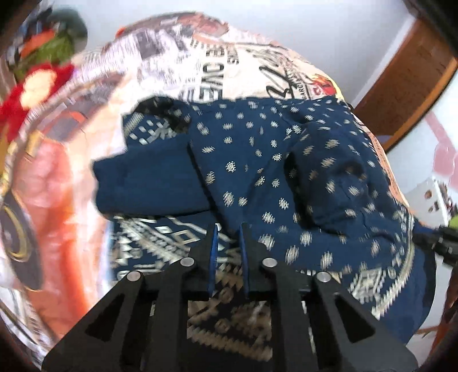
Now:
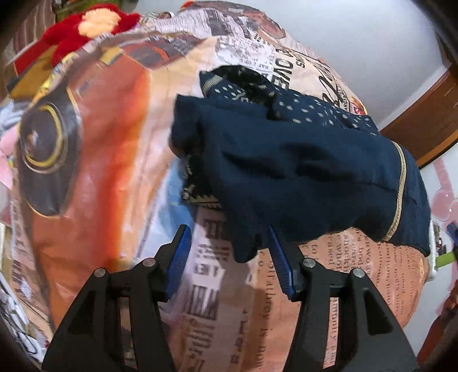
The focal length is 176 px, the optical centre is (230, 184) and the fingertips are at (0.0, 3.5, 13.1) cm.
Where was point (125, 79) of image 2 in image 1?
[48, 164]
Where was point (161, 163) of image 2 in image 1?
[96, 231]
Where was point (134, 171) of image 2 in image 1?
[79, 244]
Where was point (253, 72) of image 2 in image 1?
[166, 99]
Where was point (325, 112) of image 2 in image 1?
[260, 116]
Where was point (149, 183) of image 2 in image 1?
[91, 252]
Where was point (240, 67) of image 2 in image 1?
[153, 98]
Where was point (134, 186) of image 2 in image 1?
[81, 257]
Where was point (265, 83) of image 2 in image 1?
[180, 107]
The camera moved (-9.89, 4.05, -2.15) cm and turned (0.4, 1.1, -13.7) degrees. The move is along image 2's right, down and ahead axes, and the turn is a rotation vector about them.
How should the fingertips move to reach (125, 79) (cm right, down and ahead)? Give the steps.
Match in image 1: (48, 164)
Lens distortion: too large to triangulate
Estimated depth ≈ 14.3 cm
Right of the camera ≈ -11.6 cm
Down from the camera ≈ -11.6 cm
Offset = (right, down, depth) − fingertips = (-11.6, -11.6, 14.3) − (0.0, 3.5, 13.1) = (-11.6, -15.1, 1.2) cm
Between the fingers? no
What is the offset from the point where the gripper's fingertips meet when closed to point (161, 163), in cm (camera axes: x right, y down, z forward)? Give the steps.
Match in image 1: (96, 231)
Lens distortion: too large to triangulate
Estimated depth ≈ 18.1 cm
Right of the camera ≈ -7.6 cm
Down from the camera ≈ -2.3 cm
Offset = (right, down, depth) − fingertips = (-7.6, -2.3, 18.1) − (0.0, 3.5, 13.1) = (-7.6, -5.8, 5.0) cm
Between the fingers? no
